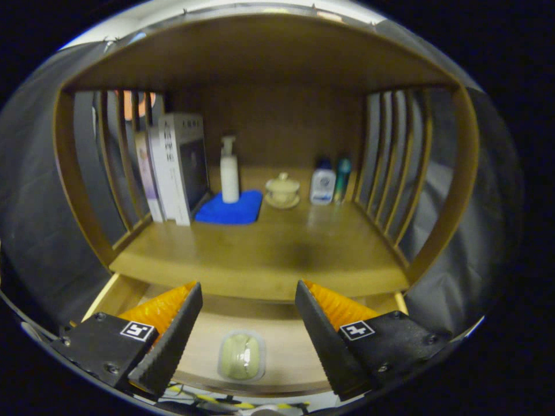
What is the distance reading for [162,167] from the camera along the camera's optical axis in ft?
1.008

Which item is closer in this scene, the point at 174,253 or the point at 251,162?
the point at 174,253

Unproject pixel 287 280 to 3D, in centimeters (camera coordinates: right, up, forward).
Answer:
(1.8, -12.1, 25.4)

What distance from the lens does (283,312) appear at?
28.7 centimetres

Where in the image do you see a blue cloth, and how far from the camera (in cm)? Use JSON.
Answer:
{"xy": [230, 208], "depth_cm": 42.1}

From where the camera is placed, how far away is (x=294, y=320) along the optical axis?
0.270 metres

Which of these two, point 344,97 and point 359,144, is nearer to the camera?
point 344,97

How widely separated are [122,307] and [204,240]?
9.74 inches

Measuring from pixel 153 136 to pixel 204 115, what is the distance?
6.83 inches

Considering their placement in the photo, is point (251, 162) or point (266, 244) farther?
point (251, 162)

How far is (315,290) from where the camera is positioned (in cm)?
12.9

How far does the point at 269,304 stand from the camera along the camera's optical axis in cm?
30.2

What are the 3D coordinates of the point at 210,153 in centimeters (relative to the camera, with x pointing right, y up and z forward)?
(-17.5, 16.8, 45.2)

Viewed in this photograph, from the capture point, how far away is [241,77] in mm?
301

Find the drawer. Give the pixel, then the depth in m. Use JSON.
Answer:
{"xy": [119, 291], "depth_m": 0.212}

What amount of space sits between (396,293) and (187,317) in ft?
0.988

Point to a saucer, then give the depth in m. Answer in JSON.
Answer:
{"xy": [282, 205], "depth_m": 0.449}

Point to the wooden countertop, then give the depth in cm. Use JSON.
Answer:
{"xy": [258, 253], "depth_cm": 30.6}

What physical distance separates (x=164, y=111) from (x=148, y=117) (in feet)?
0.235

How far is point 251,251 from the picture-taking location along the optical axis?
12.27 inches

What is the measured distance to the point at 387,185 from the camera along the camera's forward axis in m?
0.334

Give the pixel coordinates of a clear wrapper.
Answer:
[241, 356]

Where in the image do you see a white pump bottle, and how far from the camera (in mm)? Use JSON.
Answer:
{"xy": [229, 170], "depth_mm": 435}
